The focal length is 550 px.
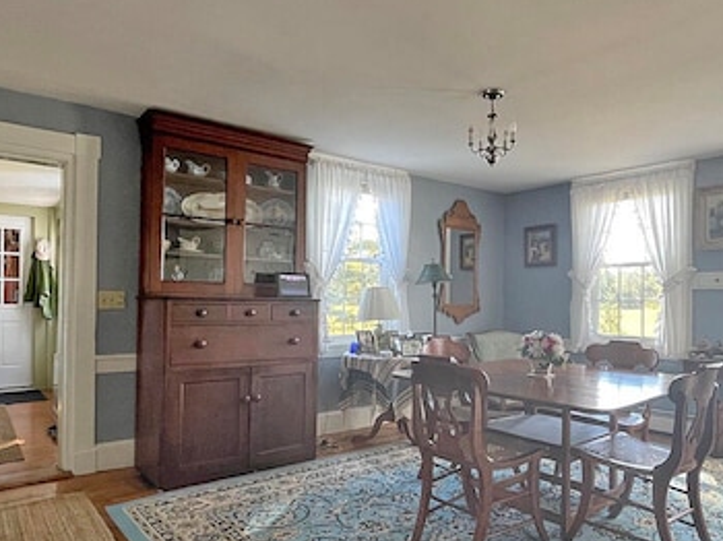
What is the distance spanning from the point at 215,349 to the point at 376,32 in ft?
6.71

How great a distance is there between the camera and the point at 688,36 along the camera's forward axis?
2435mm

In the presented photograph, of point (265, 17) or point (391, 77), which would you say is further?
point (391, 77)

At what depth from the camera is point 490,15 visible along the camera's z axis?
2.31 meters

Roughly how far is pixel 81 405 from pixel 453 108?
9.70ft

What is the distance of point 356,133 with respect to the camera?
4.00 metres

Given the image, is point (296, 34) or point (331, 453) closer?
point (296, 34)

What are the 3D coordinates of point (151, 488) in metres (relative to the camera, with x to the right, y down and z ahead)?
(-1.24, 1.30, 3.23)

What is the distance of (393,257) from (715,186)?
8.70 feet

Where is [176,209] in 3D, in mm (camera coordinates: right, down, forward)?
(-1211, -390, 3703)

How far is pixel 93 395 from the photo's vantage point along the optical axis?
11.5ft

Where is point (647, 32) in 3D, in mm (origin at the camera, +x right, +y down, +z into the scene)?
(1228, -1014, 2410)

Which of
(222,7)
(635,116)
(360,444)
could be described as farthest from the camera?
(360,444)

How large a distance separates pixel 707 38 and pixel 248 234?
9.51 feet

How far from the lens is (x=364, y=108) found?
348 centimetres

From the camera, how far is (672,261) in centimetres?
455

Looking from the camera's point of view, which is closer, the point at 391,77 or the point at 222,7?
the point at 222,7

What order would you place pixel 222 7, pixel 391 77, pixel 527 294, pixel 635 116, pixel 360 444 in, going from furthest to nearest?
pixel 527 294
pixel 360 444
pixel 635 116
pixel 391 77
pixel 222 7

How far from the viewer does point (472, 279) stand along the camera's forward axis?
5688mm

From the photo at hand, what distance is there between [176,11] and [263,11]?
0.35 metres

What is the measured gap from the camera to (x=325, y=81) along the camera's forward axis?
3.06 meters

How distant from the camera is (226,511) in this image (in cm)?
285

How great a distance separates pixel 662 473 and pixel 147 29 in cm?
287
